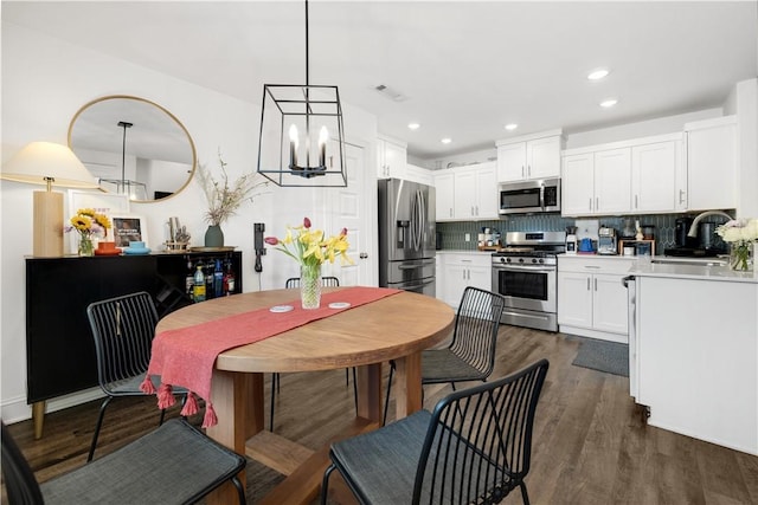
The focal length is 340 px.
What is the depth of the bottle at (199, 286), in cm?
272.9
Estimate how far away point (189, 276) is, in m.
2.740
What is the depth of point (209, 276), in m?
2.871
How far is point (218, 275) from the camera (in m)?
2.887
